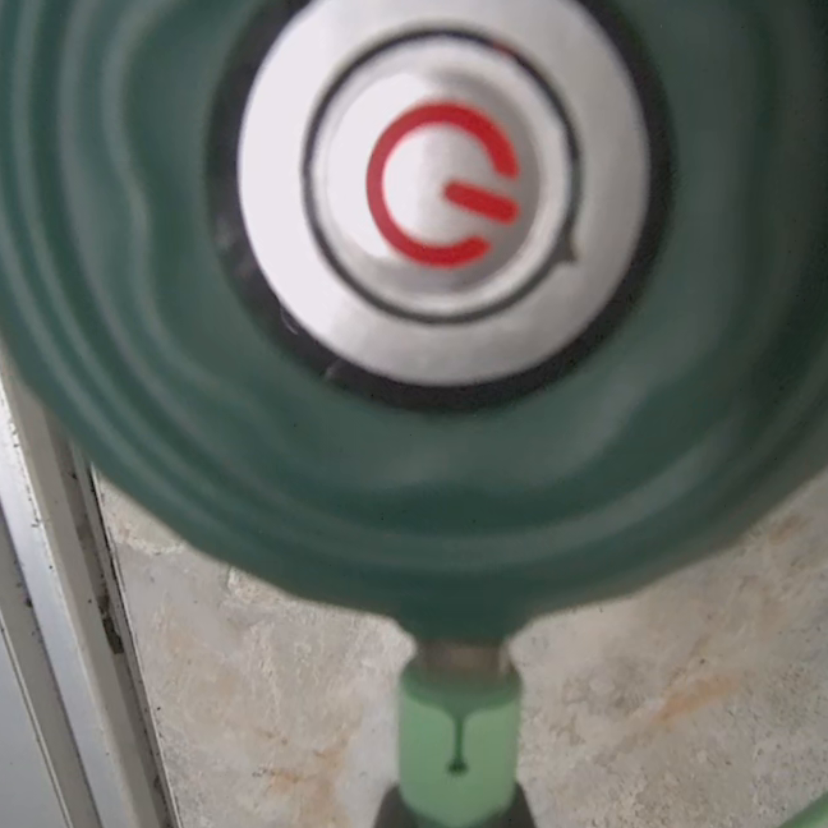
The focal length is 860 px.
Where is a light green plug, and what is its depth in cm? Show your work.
Pixel: (455, 732)
Edges: (397, 754), (517, 759)
Size in the image = √((517 − 397)² + (759 − 754)²) = 120 px
Actual size ≈ 1.1 cm
Distance from the camera = focal length × actual size / size in the image = 860 × 1.1 / 120 = 7.9 cm
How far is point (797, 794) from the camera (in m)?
0.221
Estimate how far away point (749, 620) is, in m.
0.202
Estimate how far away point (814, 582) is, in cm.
19.8
